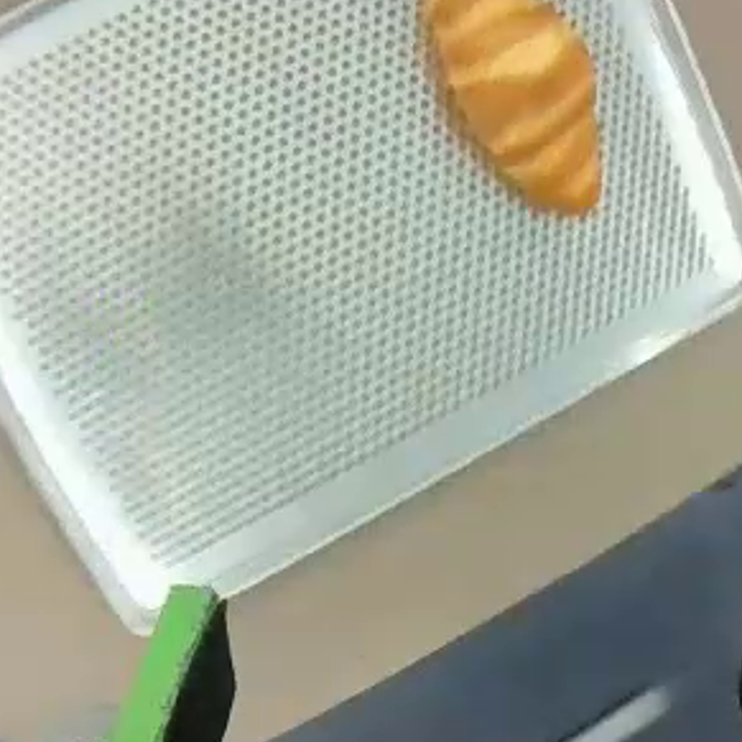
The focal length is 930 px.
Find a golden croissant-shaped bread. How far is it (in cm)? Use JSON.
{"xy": [518, 72], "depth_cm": 41.9}
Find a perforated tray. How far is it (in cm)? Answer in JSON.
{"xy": [246, 302], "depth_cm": 44.3}
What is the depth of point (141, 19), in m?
0.407
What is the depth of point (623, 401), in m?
0.519
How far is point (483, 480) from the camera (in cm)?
49.9
